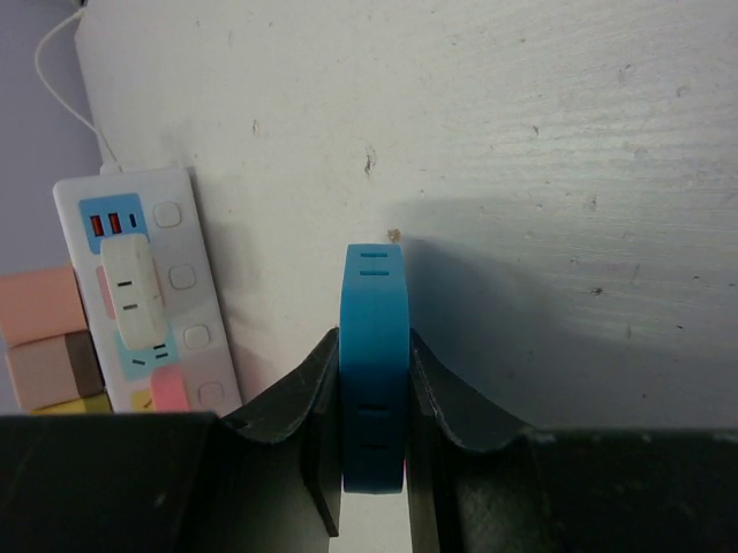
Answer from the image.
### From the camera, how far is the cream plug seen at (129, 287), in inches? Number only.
10.6

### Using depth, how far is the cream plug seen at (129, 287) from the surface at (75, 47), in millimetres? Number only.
486

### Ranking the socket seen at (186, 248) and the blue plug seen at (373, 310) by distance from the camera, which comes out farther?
socket

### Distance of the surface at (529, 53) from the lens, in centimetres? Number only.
10.6

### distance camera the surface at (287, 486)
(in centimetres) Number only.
6.1

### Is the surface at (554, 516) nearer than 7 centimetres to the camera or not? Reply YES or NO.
YES

